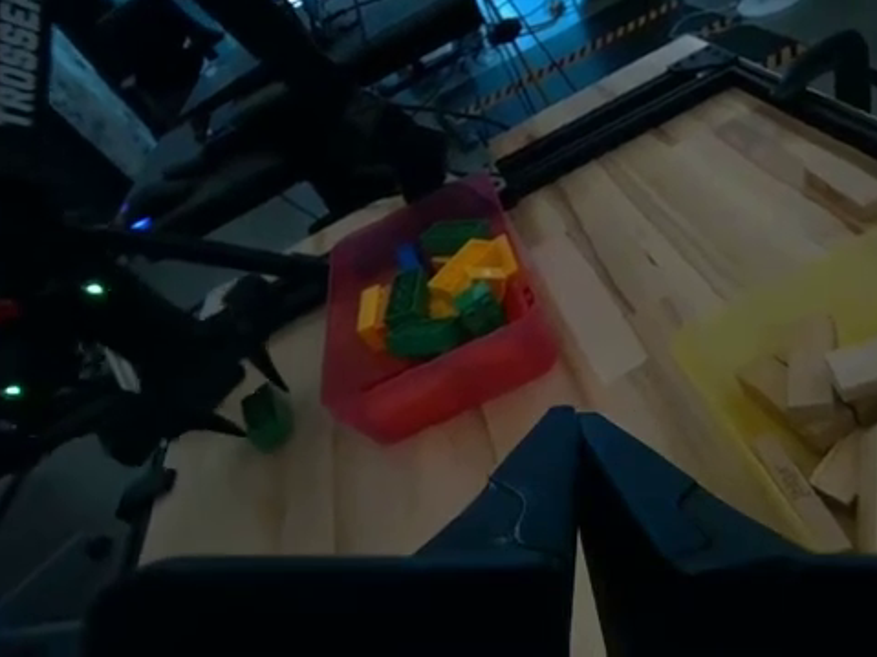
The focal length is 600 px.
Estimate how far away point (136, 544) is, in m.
0.529
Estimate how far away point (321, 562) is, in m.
0.036
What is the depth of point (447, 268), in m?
0.528
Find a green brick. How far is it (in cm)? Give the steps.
Location: (266, 420)
Edge pixels: (262, 386), (274, 448)
Apparent span = sqrt((274 - 262)^2 + (448 - 386)^2) = 63 px
Actual span ≈ 5.9 cm
Distance = focal length * actual span / apparent span = 600 * 5.9 / 63 = 56.2 cm
